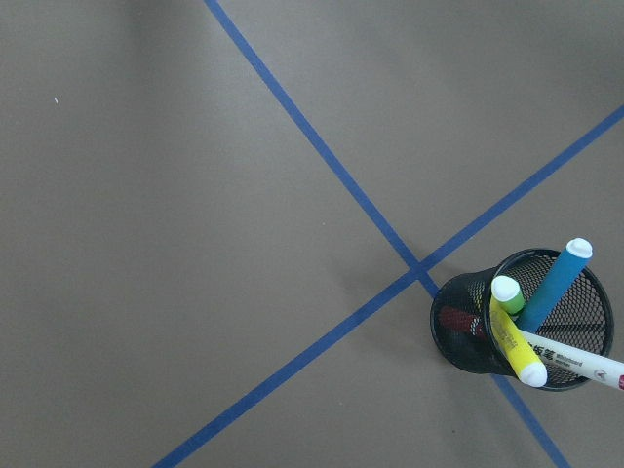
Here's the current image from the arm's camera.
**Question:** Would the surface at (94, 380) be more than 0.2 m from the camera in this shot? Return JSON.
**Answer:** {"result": true}

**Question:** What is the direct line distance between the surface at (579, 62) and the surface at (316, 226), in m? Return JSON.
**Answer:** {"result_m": 0.319}

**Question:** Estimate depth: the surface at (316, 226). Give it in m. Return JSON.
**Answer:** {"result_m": 0.382}

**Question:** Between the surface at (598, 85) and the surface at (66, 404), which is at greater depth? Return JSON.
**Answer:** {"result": "surface at (598, 85)"}

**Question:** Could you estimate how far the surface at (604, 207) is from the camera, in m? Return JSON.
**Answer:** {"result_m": 0.419}

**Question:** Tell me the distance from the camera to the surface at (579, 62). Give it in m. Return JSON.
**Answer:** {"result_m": 0.450}

